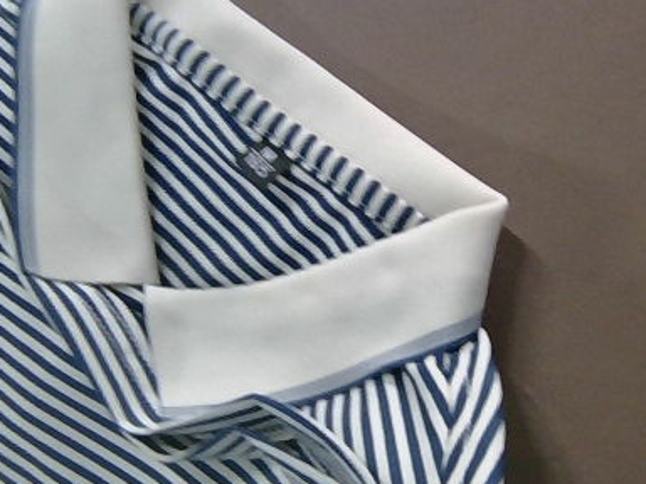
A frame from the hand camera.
the surface at <381, 343> depth estimate: 241 millimetres
the surface at <301, 239> observed depth: 261 millimetres
the surface at <567, 471> depth (from camera): 254 millimetres
the surface at <308, 125> depth estimate: 261 millimetres
distance from the surface at <640, 323> to the surface at <301, 239>: 116 millimetres
